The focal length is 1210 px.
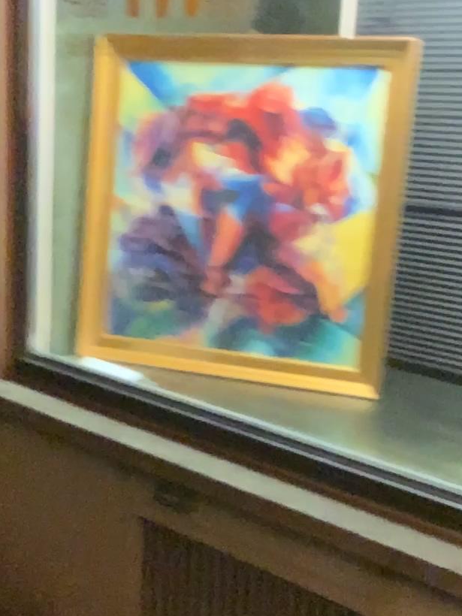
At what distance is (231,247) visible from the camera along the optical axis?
334cm

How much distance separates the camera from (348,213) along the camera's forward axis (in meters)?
3.17

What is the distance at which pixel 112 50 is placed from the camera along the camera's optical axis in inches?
118

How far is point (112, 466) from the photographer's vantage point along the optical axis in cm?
297

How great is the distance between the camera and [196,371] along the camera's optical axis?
3349 millimetres

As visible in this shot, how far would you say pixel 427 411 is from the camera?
306 cm

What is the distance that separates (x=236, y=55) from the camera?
2.77m

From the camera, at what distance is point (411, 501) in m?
2.43

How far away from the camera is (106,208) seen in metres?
3.43

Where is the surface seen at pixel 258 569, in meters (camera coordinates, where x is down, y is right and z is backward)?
(0.57, 0.06, -2.62)

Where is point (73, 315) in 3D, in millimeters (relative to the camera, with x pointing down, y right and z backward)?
(21, -458, -3484)
